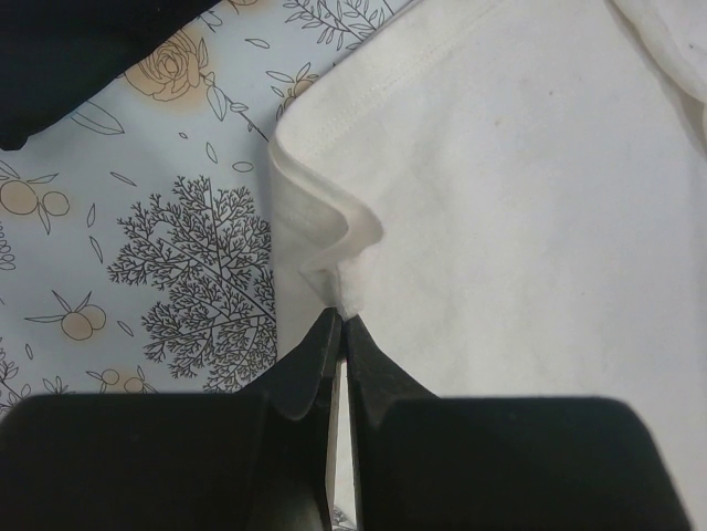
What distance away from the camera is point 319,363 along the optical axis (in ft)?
0.313

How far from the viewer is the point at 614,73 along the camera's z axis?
20.5 cm

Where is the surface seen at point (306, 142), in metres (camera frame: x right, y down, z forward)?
(-0.015, -0.048, 0.165)

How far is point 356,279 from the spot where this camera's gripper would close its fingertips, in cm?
2.8

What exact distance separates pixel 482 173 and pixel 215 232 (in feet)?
0.382

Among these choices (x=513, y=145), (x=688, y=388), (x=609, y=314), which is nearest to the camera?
(x=513, y=145)

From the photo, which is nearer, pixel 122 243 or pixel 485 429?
pixel 485 429

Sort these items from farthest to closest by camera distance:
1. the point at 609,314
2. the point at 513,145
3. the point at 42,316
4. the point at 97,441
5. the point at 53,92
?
the point at 609,314 → the point at 513,145 → the point at 42,316 → the point at 53,92 → the point at 97,441

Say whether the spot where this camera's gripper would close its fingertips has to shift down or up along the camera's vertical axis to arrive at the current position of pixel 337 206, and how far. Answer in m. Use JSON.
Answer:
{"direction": "up", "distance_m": 0.042}

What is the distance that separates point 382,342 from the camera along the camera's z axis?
188 millimetres

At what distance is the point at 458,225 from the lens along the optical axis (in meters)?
0.192

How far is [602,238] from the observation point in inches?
8.68

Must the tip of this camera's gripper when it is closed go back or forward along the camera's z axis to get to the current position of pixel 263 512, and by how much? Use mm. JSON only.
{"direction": "back", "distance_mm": 115}

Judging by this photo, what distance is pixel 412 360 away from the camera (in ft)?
0.638

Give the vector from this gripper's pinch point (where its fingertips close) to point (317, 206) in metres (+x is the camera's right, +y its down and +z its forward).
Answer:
(-0.009, -0.042, 0.017)

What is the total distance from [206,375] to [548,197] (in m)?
0.173

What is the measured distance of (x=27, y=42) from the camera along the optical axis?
0.121 metres

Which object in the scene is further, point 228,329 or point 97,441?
point 228,329

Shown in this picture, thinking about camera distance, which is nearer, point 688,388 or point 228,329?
point 228,329

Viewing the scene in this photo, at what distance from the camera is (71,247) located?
150 mm

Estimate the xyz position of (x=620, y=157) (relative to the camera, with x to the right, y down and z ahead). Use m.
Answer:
(0.138, -0.056, 0.215)

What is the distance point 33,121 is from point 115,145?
0.082ft

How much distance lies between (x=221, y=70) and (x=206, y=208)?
50 millimetres

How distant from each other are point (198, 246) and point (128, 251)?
0.079 feet

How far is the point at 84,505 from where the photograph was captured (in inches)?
1.13

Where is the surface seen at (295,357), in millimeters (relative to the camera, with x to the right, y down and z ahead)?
(-11, 20, 99)

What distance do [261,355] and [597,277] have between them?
175mm
